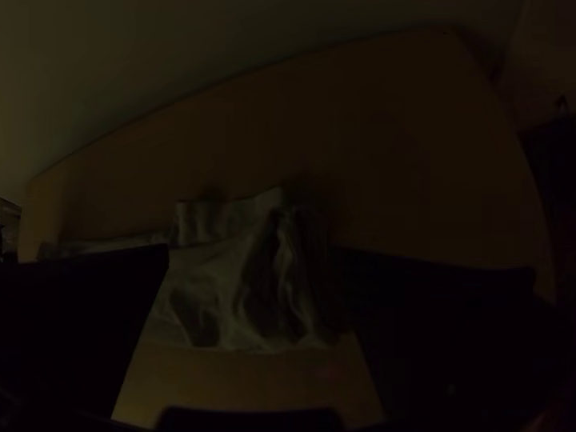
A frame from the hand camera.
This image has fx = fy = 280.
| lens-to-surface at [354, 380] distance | 28.3 centimeters |
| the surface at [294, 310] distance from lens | 27.7 centimeters |
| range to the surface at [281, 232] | 29.7 centimeters |
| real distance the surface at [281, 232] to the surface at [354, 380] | 20.5 centimeters |
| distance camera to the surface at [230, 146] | 39.5 centimeters |
